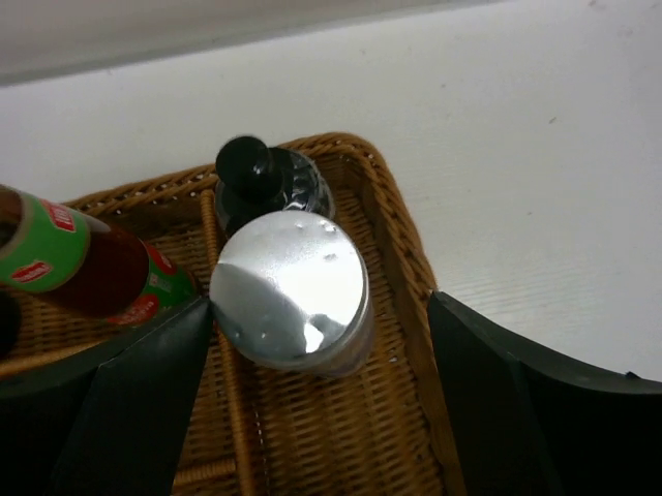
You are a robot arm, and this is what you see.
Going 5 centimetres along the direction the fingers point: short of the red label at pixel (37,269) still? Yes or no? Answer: No.
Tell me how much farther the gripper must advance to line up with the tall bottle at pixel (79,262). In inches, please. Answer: 1.2
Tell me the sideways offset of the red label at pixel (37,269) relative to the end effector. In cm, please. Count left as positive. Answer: 11.7
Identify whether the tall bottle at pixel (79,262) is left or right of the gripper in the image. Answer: left
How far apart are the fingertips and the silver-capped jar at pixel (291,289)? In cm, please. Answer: 1.3
